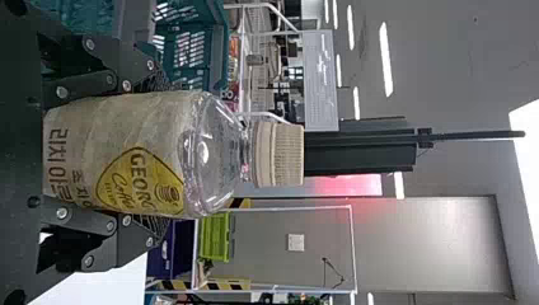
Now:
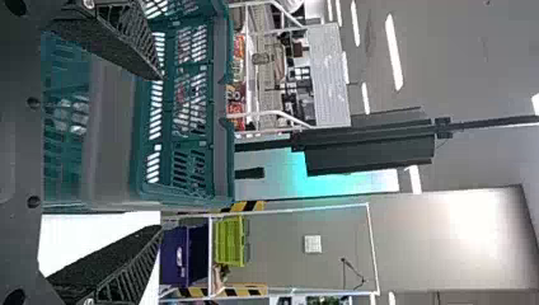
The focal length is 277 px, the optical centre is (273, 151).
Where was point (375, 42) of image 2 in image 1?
[369, 47]
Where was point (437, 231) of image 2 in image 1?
[415, 236]
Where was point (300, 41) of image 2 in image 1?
[295, 41]
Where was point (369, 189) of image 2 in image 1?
[353, 192]
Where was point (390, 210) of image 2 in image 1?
[372, 213]
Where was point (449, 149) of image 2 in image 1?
[429, 157]
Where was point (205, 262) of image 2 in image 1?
[189, 256]
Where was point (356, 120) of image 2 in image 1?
[345, 125]
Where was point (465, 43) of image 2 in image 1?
[453, 57]
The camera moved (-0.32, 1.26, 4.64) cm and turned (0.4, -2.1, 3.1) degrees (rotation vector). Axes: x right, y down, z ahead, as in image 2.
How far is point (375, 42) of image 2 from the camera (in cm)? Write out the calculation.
Same point in image 1: (369, 47)
Lens distortion: small
Corrected for the turn = (369, 47) rotated by (-0.4, 2.1, -3.1) degrees = (374, 42)
Parallax in x = 374 - 375 = -1 px, too small to triangulate
Depth ≈ 537.7 cm
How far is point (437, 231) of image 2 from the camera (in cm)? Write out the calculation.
Same point in image 1: (415, 236)
Lens distortion: small
Corrected for the turn = (415, 236) rotated by (-0.4, 2.1, -3.1) degrees = (433, 232)
Parallax in x = 433 - 437 = -4 px, too small to triangulate
Depth ≈ 200.4 cm
